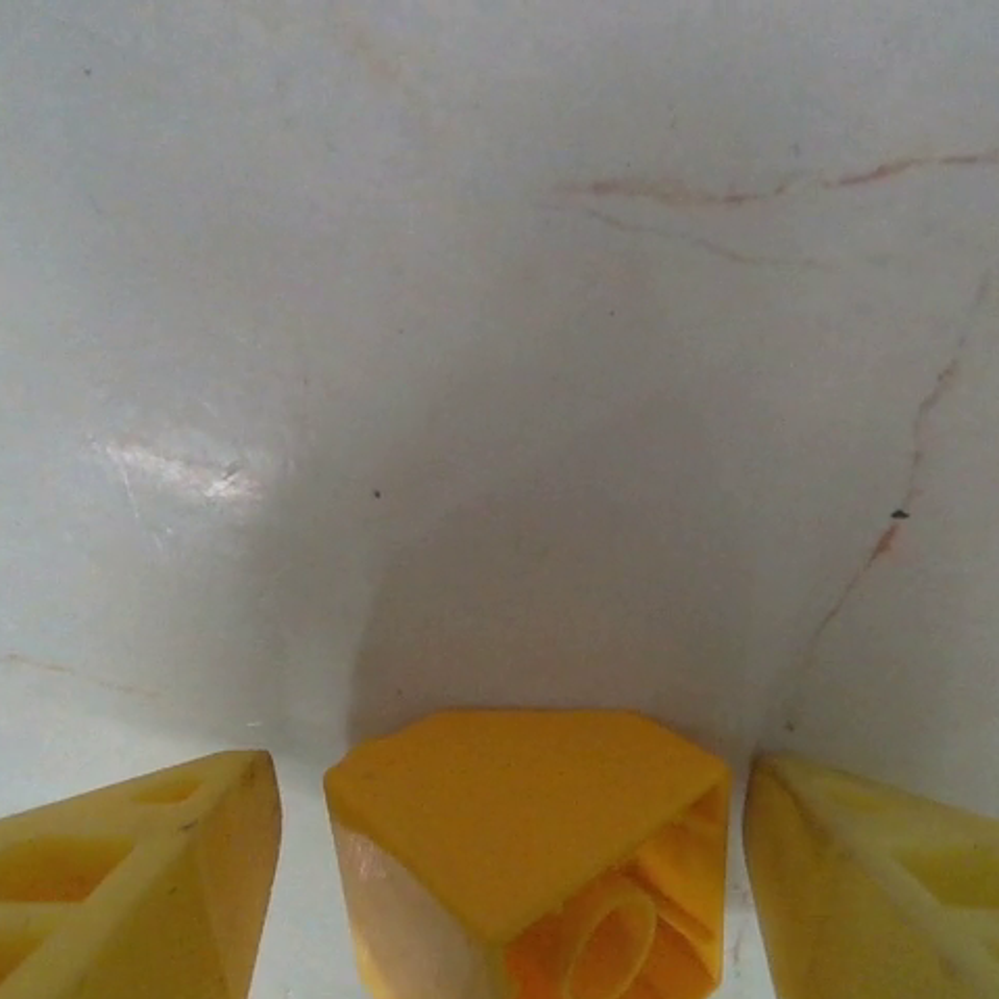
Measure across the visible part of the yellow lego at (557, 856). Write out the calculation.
True size ≈ 4.1 cm
Endpoints: (338, 856), (724, 856)
Size in the image = 724 − 338 = 386 px
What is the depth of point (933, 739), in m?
0.088
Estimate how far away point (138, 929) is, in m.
0.061
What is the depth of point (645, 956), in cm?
8.4
